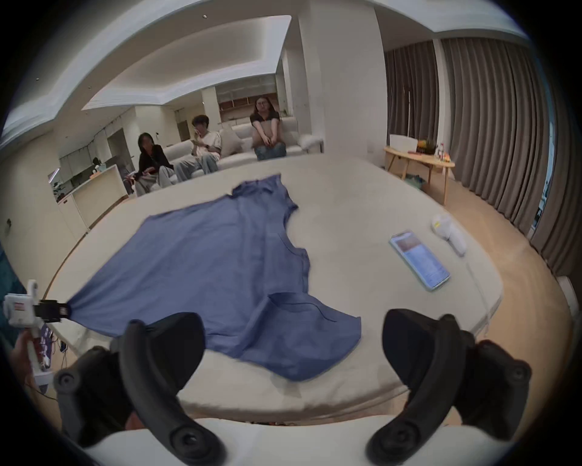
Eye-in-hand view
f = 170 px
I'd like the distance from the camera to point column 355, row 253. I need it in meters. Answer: 0.338 m
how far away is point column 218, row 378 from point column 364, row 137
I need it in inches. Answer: 87.4 in
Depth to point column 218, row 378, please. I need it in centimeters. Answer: 17.8 cm
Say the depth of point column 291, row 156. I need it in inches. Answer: 72.5 in
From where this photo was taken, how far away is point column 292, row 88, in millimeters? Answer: 2746 mm
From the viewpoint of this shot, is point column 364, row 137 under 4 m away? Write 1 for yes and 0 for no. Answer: 1
